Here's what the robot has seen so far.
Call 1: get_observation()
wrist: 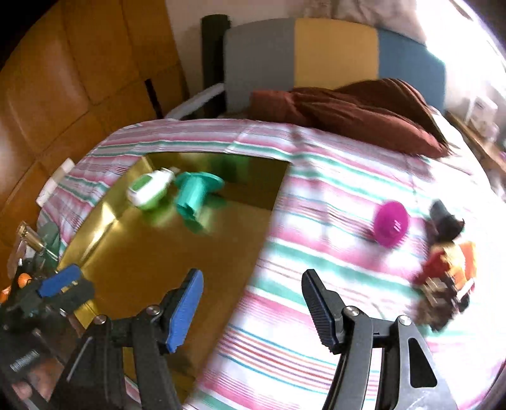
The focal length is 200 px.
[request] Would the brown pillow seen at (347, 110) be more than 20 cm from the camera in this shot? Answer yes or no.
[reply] Yes.
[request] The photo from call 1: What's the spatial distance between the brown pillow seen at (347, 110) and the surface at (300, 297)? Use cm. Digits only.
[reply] 36.8
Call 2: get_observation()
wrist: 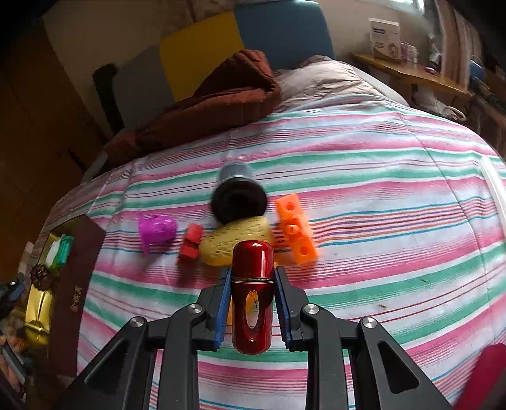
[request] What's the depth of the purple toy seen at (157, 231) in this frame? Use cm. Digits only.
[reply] 19.8
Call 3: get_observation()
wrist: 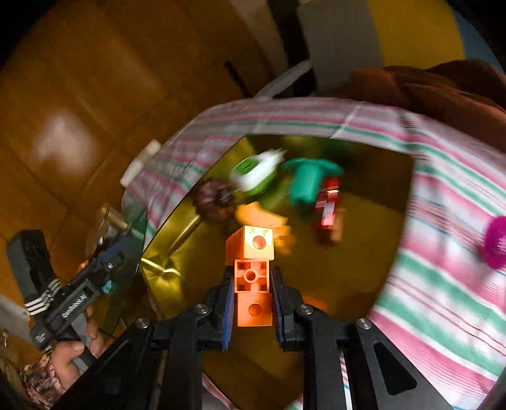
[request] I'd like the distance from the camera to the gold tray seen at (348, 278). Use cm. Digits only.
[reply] 16.5
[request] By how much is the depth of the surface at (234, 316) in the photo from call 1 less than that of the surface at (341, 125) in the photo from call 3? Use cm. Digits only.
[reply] 11.3
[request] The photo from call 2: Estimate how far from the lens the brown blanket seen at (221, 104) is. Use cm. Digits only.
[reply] 29.3
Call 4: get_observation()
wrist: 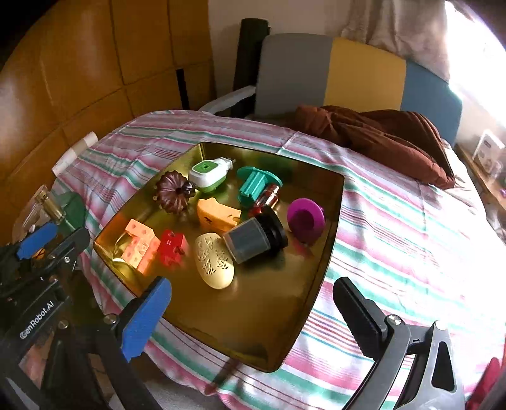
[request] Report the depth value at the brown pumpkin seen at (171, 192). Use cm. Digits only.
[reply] 25.7
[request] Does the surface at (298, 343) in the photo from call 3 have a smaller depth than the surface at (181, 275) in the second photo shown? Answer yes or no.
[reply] Yes.
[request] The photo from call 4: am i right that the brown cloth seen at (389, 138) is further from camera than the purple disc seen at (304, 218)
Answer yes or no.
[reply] Yes.
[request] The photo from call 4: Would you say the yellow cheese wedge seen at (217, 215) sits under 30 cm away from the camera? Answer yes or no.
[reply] Yes.
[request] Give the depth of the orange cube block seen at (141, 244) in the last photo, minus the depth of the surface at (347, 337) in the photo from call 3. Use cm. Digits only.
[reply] 16.7
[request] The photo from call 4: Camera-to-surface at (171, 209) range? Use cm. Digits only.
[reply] 26.4
